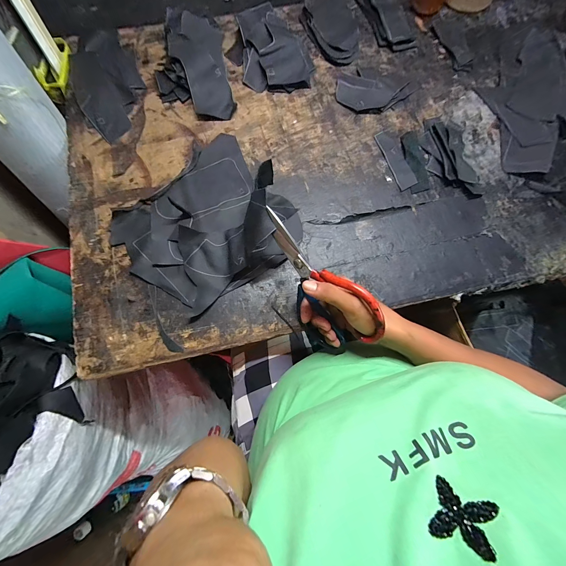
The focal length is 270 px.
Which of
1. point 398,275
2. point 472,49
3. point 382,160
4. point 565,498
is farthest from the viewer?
point 472,49

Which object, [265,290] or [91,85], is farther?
[91,85]

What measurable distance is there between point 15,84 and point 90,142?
0.321 ft

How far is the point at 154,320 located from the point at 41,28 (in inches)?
20.52

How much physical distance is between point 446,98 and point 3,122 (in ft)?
2.313

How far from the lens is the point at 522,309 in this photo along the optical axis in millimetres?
573

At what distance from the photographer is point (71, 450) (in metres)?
0.421

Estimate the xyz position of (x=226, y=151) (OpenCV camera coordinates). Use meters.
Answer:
(-0.093, -0.216, 0.443)

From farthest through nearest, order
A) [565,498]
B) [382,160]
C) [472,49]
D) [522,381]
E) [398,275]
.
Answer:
[472,49]
[382,160]
[398,275]
[522,381]
[565,498]

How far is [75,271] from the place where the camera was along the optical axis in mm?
384

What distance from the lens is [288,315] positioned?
37.7cm

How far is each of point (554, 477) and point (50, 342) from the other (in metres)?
0.652

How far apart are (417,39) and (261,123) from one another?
34.8cm

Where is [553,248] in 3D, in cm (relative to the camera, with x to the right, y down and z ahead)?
(41.6, -5.3, 41.6)

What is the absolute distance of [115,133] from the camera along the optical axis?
448mm

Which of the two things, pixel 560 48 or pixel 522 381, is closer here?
pixel 522 381

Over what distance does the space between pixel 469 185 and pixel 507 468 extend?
0.403 meters

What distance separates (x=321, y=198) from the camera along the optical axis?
427mm

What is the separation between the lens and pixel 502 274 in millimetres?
402

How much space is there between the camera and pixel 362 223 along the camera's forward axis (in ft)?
1.367

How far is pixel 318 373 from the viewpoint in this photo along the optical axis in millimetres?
336

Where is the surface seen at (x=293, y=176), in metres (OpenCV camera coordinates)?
(0.018, -0.172, 0.435)

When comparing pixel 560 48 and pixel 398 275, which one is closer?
pixel 398 275
